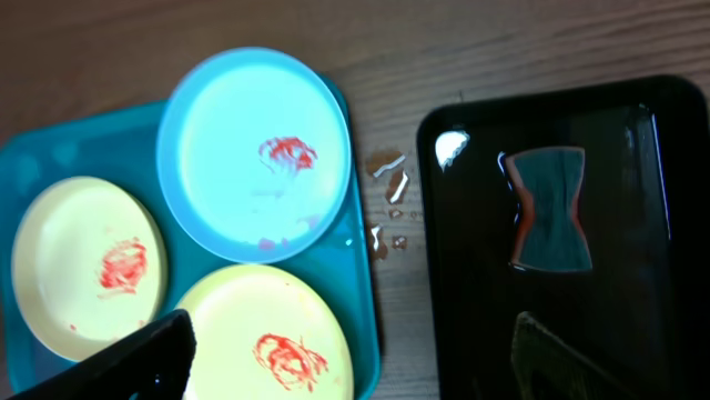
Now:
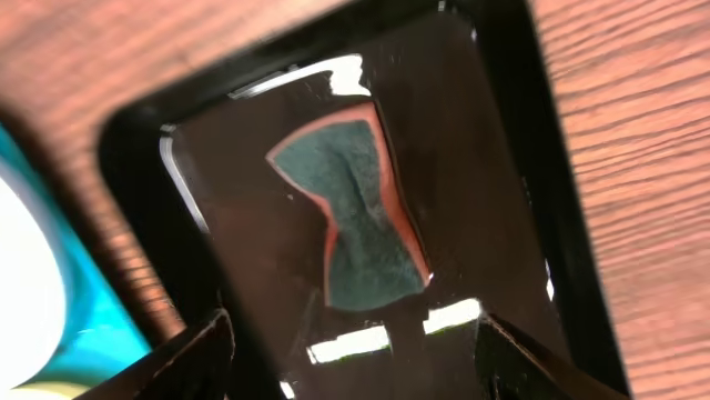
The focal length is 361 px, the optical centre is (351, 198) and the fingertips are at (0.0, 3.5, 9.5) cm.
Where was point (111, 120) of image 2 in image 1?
[435, 111]
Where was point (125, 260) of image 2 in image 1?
[368, 205]
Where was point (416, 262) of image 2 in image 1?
[586, 250]
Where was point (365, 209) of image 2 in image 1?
[565, 206]
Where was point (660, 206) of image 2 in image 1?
out of view
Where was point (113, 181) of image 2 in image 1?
[419, 150]
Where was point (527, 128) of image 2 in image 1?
[682, 180]
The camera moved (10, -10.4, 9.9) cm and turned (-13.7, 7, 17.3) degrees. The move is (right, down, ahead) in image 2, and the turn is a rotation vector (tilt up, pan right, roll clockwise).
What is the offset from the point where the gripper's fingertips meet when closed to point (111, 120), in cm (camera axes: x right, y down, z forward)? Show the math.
Match in image 1: (435, 111)
Lens distortion: small
Corrected for the turn = (435, 111) rotated by (13.7, -7, -17.3) degrees = (350, -1)
Shift in x = 350 - 111 = 239 px
Pixels from centre = 350 - 351 = -1 px
Depth = (focal length · move right - pixels from centre · move ahead) / shift = (361 · 10 - (-1) · 9.9) / 239 = (3610 - (-9.9)) / 239 = 3619.9 / 239 = 15.1 cm
Right of the camera ≈ -10.2 cm
Down from the camera ≈ -3.3 cm
From the fingertips = (right, down, depth) - fingertips = (-10.2, -3.3, 15.1) - (0.0, 3.5, 9.5) = (-10.2, -6.8, 5.6) cm
Would closing now pinch that exact spot? no
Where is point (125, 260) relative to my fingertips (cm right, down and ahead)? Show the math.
Match in image 1: (368, 205)
Lens distortion: small
Corrected for the turn = (368, 205) rotated by (13.7, -7, -17.3) degrees = (312, 120)
Shift in x = 312 - 125 = 187 px
Pixels from centre = 312 - 351 = -39 px
Depth = (focal length · move right - pixels from centre · move ahead) / shift = (361 · 10 - (-39) · 9.9) / 187 = (3610 - (-386.1)) / 187 = 3996.1 / 187 = 21.4 cm
Right of the camera = (x - centre x) · depth / focal length = (125 - 351) · 21.4 / 361 = -13.4 cm
Down from the camera = (y - centre y) · depth / focal length = (260 - 198) · 21.4 / 361 = 3.7 cm
From the fingertips = (right, down, depth) - fingertips = (-13.4, 3.7, 21.4) - (0.0, 3.5, 9.5) = (-13.4, 0.2, 11.9) cm
Would closing now pinch that exact spot? no
